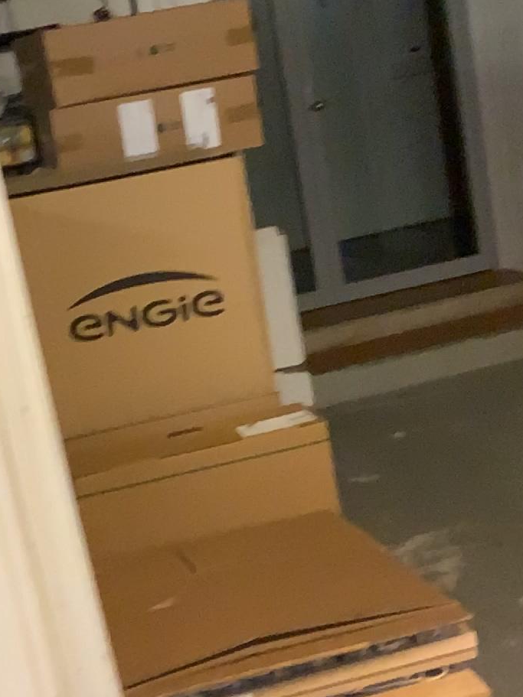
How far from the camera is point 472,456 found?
467 centimetres

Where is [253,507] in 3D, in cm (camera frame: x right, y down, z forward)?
(-2, 35, 275)

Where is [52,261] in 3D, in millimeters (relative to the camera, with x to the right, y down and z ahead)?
(-506, -211, 2944)

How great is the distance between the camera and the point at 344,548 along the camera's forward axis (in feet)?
7.62

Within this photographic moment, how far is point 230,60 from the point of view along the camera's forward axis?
12.1 ft

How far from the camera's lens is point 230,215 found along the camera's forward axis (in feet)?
10.0

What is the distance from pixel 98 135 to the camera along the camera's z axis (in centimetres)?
350

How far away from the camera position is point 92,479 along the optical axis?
2.87m

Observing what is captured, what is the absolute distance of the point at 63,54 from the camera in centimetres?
363

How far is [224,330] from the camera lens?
10.1ft

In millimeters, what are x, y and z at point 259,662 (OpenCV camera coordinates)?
(-5, 495, 1955)

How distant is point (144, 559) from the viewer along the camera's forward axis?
7.68ft
